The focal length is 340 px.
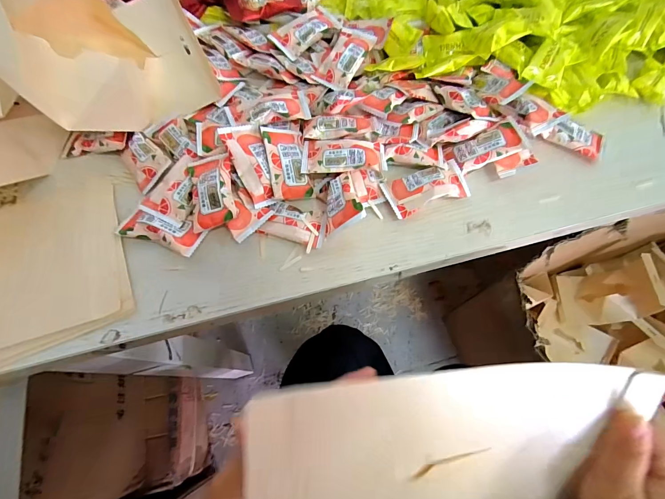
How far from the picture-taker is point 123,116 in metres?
0.30

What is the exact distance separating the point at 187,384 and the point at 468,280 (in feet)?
2.66

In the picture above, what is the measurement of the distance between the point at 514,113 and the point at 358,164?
0.528 ft

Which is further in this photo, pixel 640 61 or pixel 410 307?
pixel 410 307

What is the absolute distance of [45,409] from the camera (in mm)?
415

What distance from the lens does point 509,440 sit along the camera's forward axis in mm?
211

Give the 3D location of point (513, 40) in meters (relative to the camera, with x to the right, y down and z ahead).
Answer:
(0.184, -0.212, 0.345)

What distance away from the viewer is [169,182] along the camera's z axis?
29.6 centimetres

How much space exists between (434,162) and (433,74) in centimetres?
9.8

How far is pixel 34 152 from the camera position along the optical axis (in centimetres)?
31.0

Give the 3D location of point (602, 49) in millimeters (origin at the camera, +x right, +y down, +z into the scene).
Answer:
(273, -202, 342)

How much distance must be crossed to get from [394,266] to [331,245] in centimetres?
5.7

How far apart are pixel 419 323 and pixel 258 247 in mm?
787

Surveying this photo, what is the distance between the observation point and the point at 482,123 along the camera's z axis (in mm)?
314

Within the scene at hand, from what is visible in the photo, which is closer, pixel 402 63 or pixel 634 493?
pixel 634 493

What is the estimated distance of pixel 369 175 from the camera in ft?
1.02

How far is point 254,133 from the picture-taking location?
307mm

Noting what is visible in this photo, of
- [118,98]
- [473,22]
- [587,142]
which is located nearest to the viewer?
[118,98]

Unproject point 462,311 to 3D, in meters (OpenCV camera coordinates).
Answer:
(0.330, 0.156, 0.862)

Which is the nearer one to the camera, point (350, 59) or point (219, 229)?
point (219, 229)

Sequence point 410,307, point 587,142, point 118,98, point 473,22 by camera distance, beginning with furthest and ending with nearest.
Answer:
point 410,307
point 473,22
point 587,142
point 118,98

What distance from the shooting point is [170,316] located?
27.0 centimetres

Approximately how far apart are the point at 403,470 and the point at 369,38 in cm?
38.2
